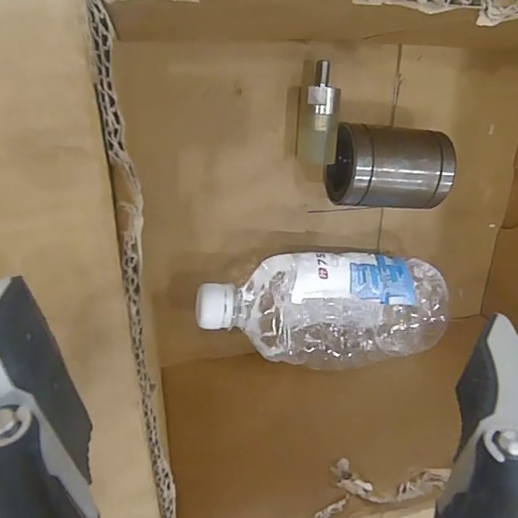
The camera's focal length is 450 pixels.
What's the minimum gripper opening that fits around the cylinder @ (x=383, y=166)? 4.9cm
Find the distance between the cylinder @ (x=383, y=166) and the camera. Roughly 27.0cm from the viewpoint.
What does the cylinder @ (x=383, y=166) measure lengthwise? Maybe 7.7cm.
